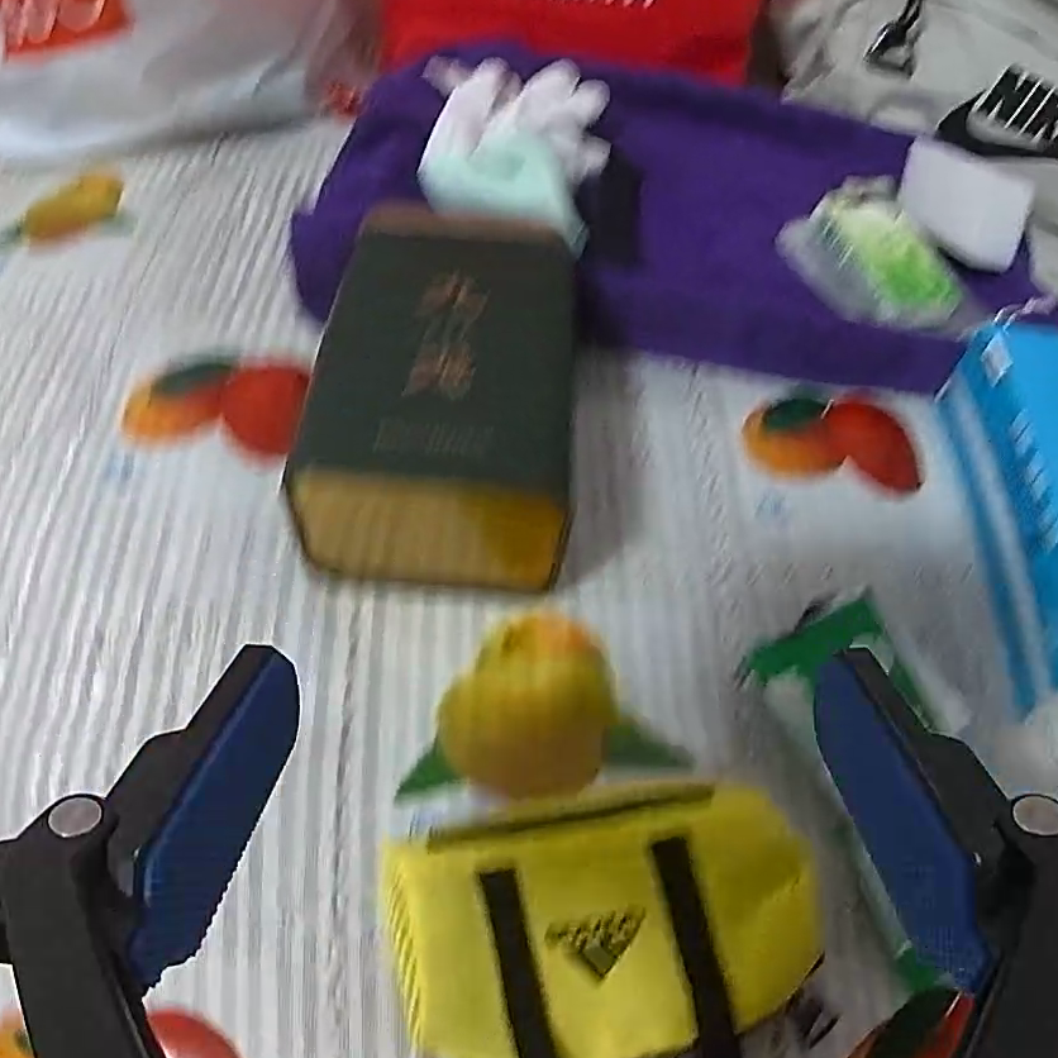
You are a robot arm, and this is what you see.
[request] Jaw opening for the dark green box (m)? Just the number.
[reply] 0.077
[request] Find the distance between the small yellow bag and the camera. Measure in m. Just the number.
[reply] 0.173
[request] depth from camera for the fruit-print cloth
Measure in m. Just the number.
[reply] 0.242
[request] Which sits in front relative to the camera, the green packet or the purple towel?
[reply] green packet
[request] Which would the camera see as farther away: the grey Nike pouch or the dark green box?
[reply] grey Nike pouch
